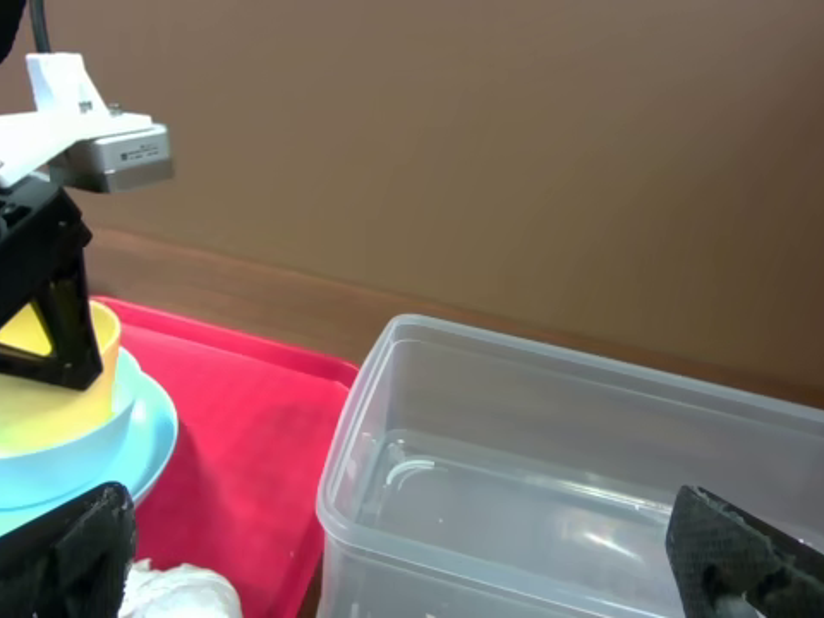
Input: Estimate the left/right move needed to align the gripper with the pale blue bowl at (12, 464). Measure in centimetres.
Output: 18.3 centimetres left
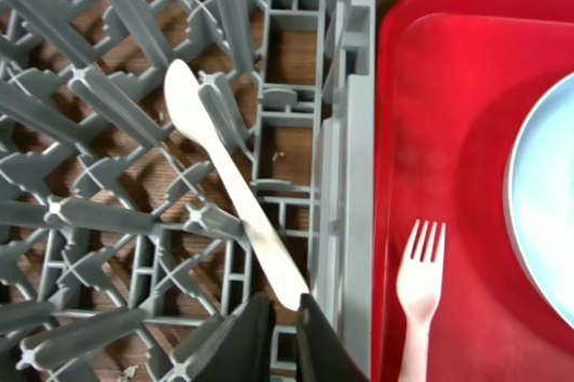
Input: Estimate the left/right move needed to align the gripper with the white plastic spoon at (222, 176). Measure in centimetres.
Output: 3.5 centimetres left
